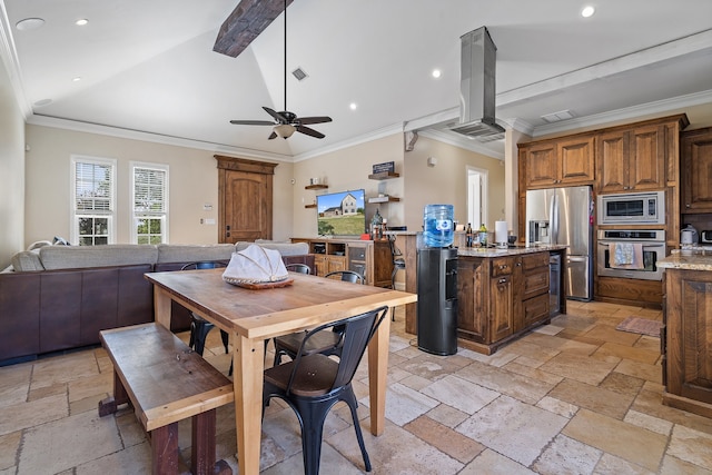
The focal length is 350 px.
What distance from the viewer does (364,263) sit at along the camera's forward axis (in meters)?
5.54

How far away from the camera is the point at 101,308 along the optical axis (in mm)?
3107

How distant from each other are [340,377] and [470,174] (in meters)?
7.23

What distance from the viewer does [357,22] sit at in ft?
14.0

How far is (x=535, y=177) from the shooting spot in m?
5.52

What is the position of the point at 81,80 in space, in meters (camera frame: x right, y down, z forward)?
(-3.80, -2.17, 4.81)

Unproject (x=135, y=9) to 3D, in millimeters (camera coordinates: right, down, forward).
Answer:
(-2189, -2261, 3441)

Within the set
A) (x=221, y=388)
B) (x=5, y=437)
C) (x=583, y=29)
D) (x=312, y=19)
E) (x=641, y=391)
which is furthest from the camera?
(x=312, y=19)

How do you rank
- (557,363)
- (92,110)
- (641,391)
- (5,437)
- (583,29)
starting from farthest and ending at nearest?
(92,110)
(583,29)
(557,363)
(641,391)
(5,437)

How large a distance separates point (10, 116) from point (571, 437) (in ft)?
19.7

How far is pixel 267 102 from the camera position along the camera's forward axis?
6.47 meters

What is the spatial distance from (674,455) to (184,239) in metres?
7.27

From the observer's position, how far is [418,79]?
4883 millimetres

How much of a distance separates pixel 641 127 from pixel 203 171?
291 inches

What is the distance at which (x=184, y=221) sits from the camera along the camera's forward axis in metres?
6.93

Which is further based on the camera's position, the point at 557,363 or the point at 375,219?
the point at 375,219

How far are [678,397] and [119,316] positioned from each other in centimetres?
427

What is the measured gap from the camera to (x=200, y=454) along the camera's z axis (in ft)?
4.65

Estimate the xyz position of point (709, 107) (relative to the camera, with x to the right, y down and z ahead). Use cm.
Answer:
(457, -168, 449)

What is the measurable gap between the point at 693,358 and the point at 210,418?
266 centimetres

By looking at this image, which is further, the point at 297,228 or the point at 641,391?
the point at 297,228

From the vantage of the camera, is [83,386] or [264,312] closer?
[264,312]

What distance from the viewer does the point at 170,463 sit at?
1338 mm
